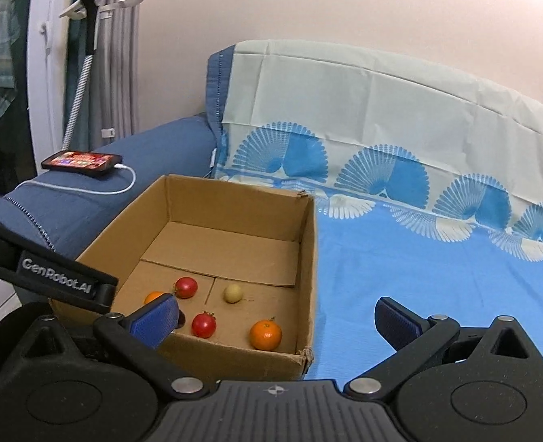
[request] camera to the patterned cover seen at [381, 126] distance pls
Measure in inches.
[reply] 30.1 inches
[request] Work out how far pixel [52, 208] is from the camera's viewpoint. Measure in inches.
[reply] 14.3 inches
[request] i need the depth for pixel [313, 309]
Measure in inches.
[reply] 11.6 inches
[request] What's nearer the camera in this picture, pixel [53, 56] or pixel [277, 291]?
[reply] pixel [277, 291]
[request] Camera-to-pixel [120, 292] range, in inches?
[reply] 16.1 inches
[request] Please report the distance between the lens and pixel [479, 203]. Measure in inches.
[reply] 29.3 inches
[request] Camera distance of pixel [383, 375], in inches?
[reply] 2.4 inches
